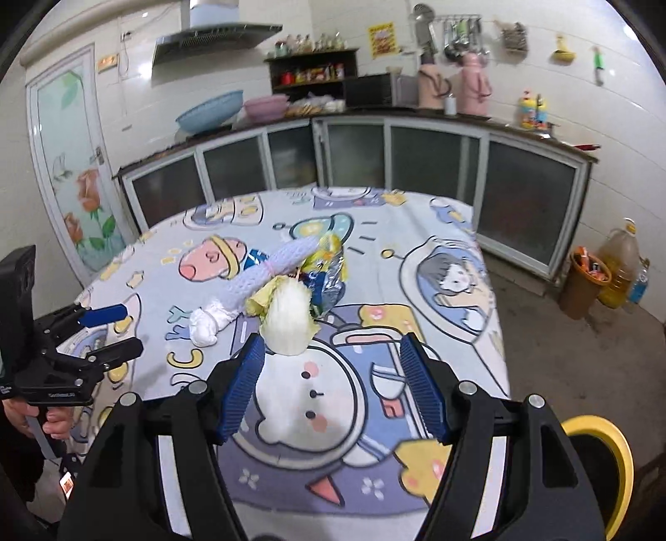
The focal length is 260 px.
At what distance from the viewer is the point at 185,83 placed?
4.500 ft

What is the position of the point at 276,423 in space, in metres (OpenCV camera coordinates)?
(-0.056, 0.151, 0.216)

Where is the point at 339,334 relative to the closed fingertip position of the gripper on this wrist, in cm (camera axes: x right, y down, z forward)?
(0.7, 4.1, 17.5)

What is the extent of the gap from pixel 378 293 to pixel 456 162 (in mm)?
1053

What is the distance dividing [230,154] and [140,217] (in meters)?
0.70

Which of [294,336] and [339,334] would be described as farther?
[339,334]

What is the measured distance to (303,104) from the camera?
176.1 cm

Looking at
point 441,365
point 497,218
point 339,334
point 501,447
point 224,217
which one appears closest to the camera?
point 441,365

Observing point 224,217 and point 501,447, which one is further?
point 224,217

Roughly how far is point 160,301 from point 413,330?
1.347 ft

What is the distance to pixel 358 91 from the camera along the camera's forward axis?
4.879ft

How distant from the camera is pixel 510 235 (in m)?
1.02

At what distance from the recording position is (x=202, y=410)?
0.07 meters

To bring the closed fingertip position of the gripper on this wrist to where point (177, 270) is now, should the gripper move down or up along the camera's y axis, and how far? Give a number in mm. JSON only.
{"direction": "up", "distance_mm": 36}

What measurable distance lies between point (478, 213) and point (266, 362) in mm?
1211

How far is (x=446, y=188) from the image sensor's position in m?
1.19

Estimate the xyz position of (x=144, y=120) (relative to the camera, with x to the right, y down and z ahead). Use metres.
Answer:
(-1.461, -1.160, 1.311)

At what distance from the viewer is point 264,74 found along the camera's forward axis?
5.745 feet

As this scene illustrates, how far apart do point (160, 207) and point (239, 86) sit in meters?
1.29

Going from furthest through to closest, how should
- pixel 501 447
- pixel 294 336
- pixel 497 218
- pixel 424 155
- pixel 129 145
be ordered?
1. pixel 129 145
2. pixel 424 155
3. pixel 497 218
4. pixel 294 336
5. pixel 501 447

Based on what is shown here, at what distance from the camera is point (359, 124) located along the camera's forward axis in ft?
4.62

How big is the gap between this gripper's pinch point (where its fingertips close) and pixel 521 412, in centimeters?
9.5

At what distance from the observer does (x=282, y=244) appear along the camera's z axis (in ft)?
1.58

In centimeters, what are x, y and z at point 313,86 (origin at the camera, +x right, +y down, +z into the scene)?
(-18.5, -173.2, 194.6)

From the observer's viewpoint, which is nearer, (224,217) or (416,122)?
(224,217)

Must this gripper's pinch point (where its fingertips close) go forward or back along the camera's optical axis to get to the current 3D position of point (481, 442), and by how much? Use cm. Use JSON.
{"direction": "back", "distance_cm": 8.1}

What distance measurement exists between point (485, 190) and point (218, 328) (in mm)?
1221
